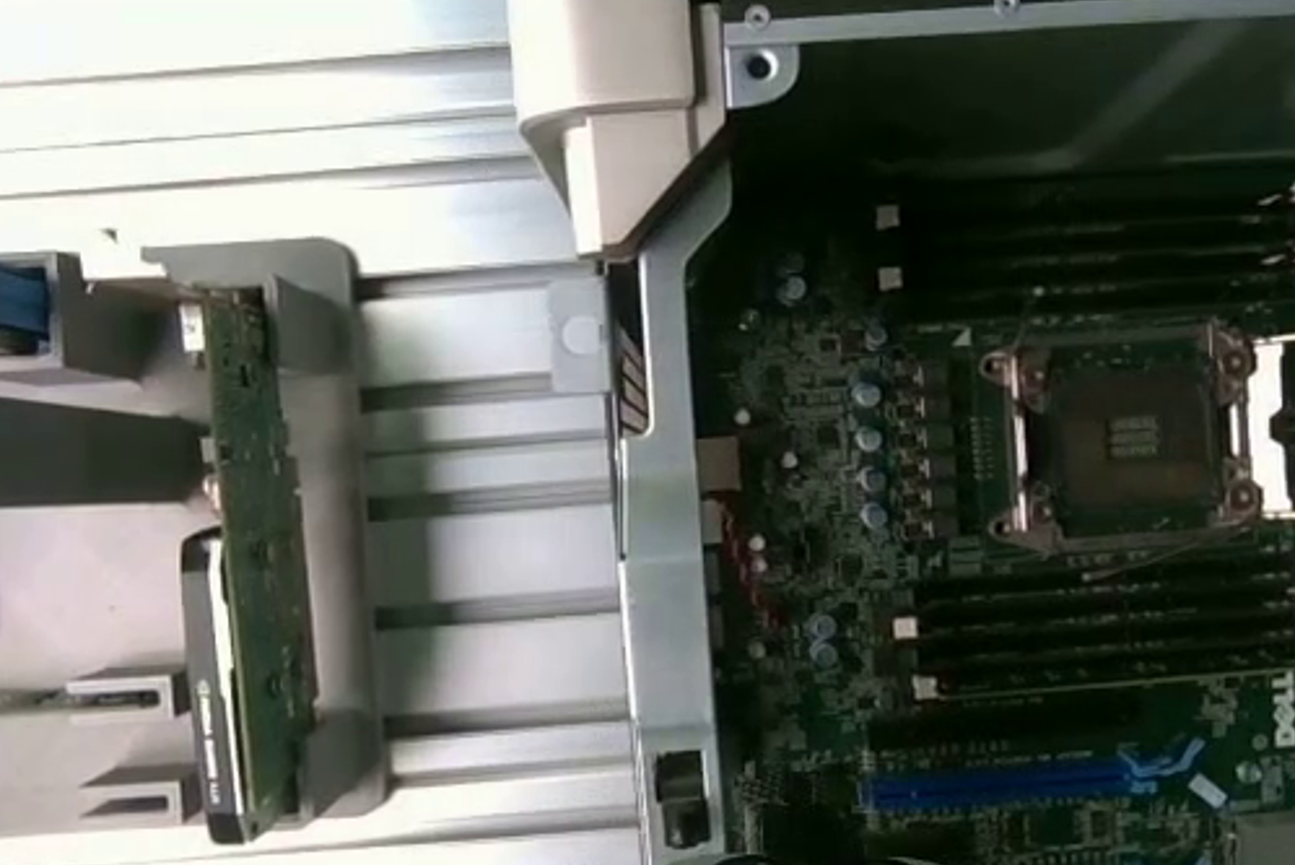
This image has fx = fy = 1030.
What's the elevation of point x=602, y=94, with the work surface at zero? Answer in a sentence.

Measured up from the work surface, point x=602, y=94 is at 16.8 centimetres.

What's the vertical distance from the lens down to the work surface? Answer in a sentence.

The lens's height over the work surface is 37.0 centimetres.

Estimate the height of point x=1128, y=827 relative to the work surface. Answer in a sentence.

Relative to the work surface, the height of point x=1128, y=827 is 1.6 centimetres.

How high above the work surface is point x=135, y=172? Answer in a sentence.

Relative to the work surface, the height of point x=135, y=172 is 0.0 centimetres.

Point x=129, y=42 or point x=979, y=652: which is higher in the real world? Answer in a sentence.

The one that's higher is point x=979, y=652.

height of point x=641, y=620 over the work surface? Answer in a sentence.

Measured up from the work surface, point x=641, y=620 is at 16.8 centimetres.

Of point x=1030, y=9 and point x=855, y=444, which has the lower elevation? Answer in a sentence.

The one that's lower is point x=855, y=444.

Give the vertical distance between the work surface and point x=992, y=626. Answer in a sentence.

Point x=992, y=626 is 2.1 centimetres above the work surface.

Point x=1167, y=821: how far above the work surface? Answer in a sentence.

Point x=1167, y=821 is 1.6 centimetres above the work surface.

